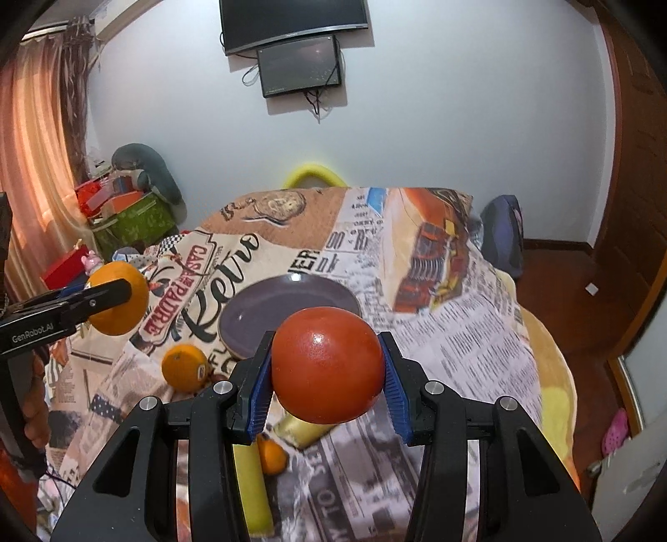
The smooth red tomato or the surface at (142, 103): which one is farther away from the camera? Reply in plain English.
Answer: The more distant is the surface at (142, 103).
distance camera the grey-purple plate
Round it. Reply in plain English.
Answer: The camera is 0.37 metres from the grey-purple plate.
